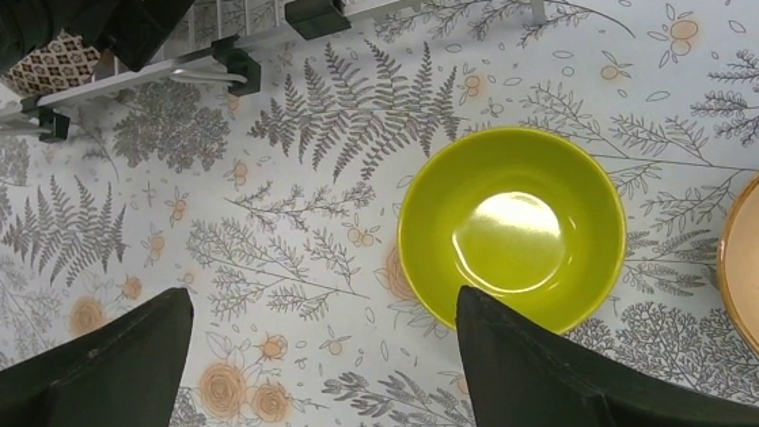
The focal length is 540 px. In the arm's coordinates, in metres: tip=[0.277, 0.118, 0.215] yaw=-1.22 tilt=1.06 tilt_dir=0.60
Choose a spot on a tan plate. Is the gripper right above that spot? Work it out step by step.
Tan plate: pixel (739, 271)
Spot straight below the gripper: (442, 301)
Gap right in the image ≈ 0.137 m
Gap up in the image ≈ 0.014 m
Image right, in the arm's axes = (cos(yaw), sin(yaw)) = (cos(-1.22), sin(-1.22)) = (0.344, -0.939)
Image up, in the arm's axes = (-sin(yaw), cos(yaw)) = (0.939, 0.344)
Move = gap right × image right + gap up × image up = 0.137 × (0.344, -0.939) + 0.014 × (0.939, 0.344) = (0.060, -0.124) m
Target = tip + move = (0.277, 0.118) + (0.060, -0.124) = (0.337, -0.006) m
Distance to move = √(0.060² + (-0.124)²) = 0.138 m
Lined up (within 0.02 m)? 0.138 ≥ 0.02, so no
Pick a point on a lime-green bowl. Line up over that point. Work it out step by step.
Lime-green bowl: pixel (512, 214)
Spot straight below the gripper: (442, 301)
Gap right in the image ≈ 0.036 m
Gap up in the image ≈ 0.051 m
Image right, in the arm's axes = (cos(yaw), sin(yaw)) = (cos(-1.22), sin(-1.22)) = (0.344, -0.939)
Image up, in the arm's axes = (-sin(yaw), cos(yaw)) = (0.939, 0.344)
Move = gap right × image right + gap up × image up = 0.036 × (0.344, -0.939) + 0.051 × (0.939, 0.344) = (0.060, -0.016) m
Target = tip + move = (0.277, 0.118) + (0.060, -0.016) = (0.337, 0.102) m
Distance to move = √(0.060² + (-0.016)²) = 0.062 m
Lined up already (within 0.02 m)? 0.062 ≥ 0.02, so no
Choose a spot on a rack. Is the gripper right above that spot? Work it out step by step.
Rack: pixel (235, 21)
Spot straight below the gripper: (442, 301)
Gap right in the image ≈ -0.164 m
Gap up in the image ≈ 0.220 m
Image right, in the arm's axes = (cos(yaw), sin(yaw)) = (cos(-1.22), sin(-1.22)) = (0.344, -0.939)
Image up, in the arm's axes = (-sin(yaw), cos(yaw)) = (0.939, 0.344)
Move = gap right × image right + gap up × image up = -0.164 × (0.344, -0.939) + 0.220 × (0.939, 0.344) = (0.150, 0.230) m
Target = tip + move = (0.277, 0.118) + (0.150, 0.230) = (0.427, 0.348) m
Distance to move = √(0.150² + 0.230²) = 0.275 m
Lined up (within 0.02 m)? 0.275 ≥ 0.02, so no
